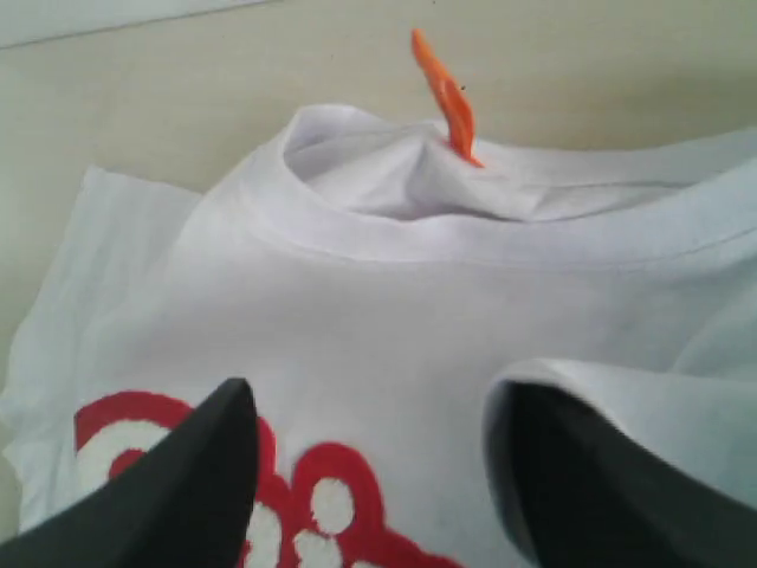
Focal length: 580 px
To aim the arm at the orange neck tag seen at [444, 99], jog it 1.6 centimetres right and 6.0 centimetres up.
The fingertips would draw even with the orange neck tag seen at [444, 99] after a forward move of 5.1 centimetres.
